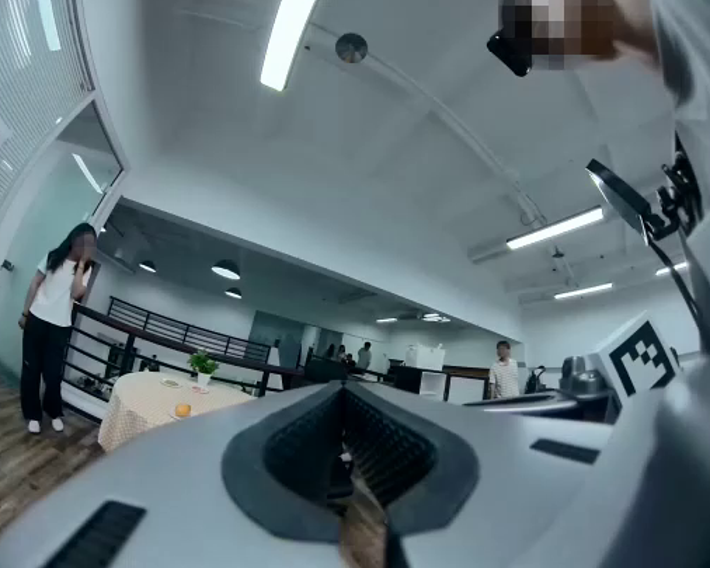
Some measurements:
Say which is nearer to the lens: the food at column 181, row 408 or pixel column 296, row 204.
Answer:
food at column 181, row 408
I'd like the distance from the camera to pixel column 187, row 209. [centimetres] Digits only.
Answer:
172.0
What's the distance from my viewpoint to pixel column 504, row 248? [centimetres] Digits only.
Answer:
350.9
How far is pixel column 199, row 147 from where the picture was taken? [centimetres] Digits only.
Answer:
188.6
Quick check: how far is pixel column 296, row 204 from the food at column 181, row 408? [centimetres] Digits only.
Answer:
228.7
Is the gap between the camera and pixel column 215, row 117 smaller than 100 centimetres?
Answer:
No
